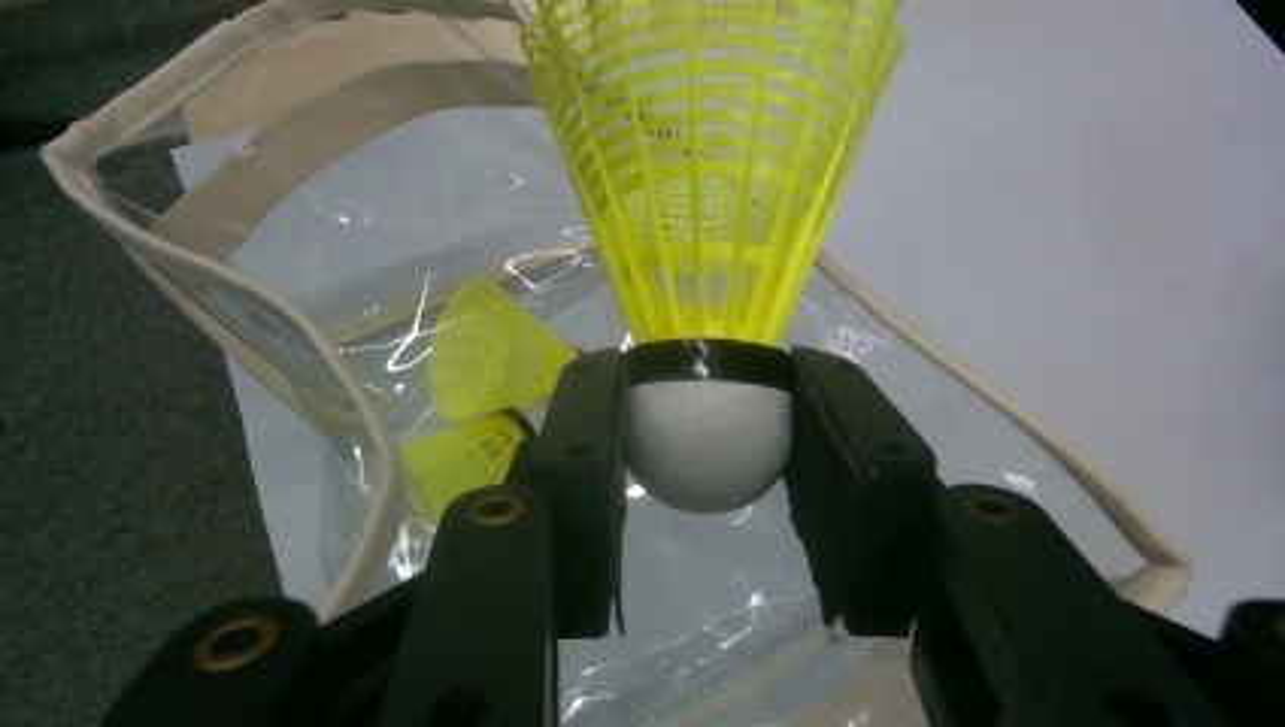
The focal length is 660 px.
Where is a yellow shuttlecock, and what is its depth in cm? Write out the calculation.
Pixel: (498, 361)
Endpoints: (444, 413), (528, 313)
Span in pixels = √((528 - 444)² + (413 - 313)²) = 131 px
Real span ≈ 6.0 cm
Distance = focal length × real span / span in pixels = 660 × 6.0 / 131 = 30.2 cm
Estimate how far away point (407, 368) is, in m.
0.341
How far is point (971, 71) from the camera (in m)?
0.483
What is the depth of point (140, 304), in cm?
103.6
